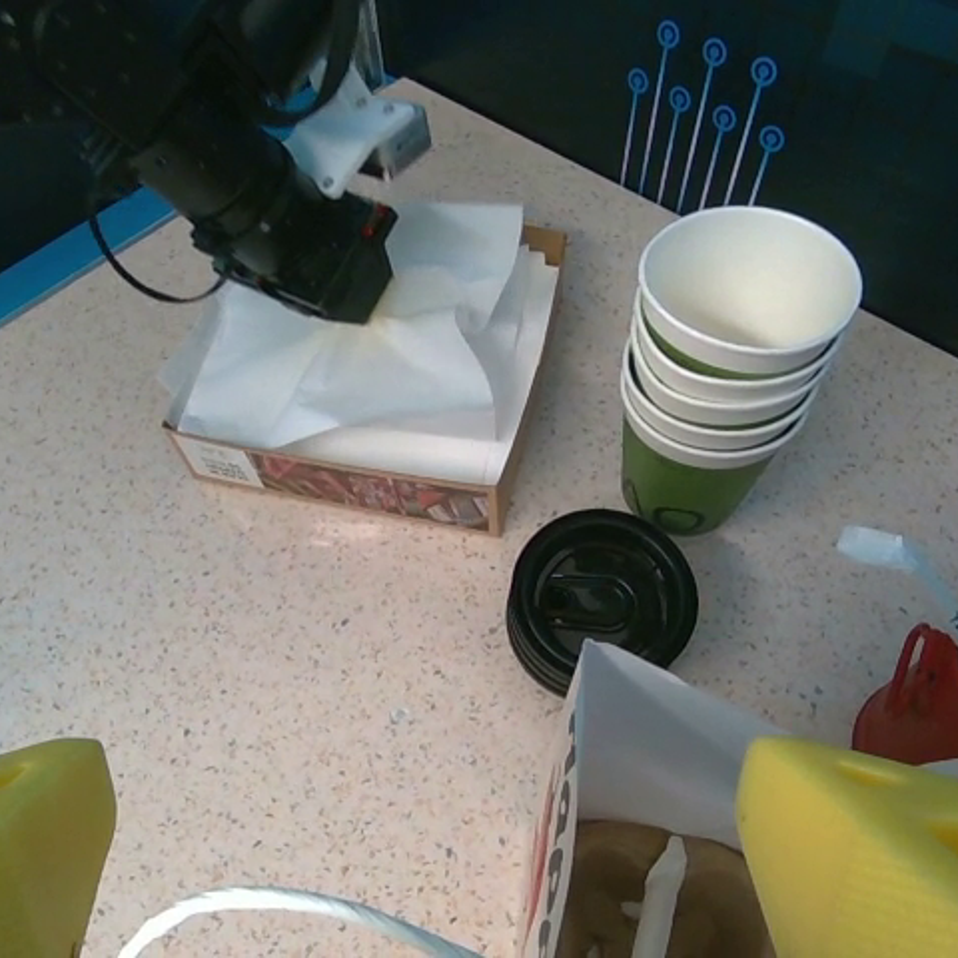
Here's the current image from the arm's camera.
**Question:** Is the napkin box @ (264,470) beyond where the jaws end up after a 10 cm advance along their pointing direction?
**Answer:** yep

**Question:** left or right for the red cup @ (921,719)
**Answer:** right

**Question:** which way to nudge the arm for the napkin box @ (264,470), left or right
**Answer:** left

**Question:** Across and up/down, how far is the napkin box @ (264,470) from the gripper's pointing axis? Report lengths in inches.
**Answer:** left: 3.6 in, then down: 5.0 in

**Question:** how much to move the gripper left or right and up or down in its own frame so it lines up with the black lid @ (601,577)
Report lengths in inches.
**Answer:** right: 3.7 in, then down: 5.8 in

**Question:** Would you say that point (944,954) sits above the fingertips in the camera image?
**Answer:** nope

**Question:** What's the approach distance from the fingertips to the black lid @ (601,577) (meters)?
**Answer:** 0.273 m

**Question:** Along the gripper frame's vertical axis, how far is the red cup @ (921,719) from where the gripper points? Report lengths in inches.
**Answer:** down: 5.9 in

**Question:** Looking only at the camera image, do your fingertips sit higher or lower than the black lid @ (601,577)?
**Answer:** lower

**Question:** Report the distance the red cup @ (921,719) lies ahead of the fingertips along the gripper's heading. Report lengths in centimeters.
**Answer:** 17.2 cm

